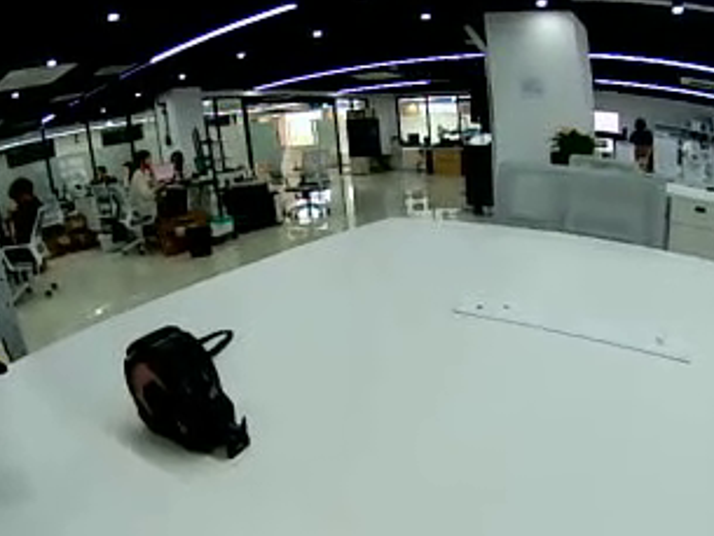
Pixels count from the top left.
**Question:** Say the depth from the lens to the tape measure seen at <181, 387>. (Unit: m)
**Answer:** 0.326

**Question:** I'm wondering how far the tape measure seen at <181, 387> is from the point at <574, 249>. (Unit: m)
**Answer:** 0.834

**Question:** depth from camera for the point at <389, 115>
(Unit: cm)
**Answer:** 618.8

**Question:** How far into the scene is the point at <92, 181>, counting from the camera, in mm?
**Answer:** 5249

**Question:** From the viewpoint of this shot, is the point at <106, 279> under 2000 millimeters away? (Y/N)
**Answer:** N.

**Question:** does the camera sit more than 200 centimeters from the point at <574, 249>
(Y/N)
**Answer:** N.

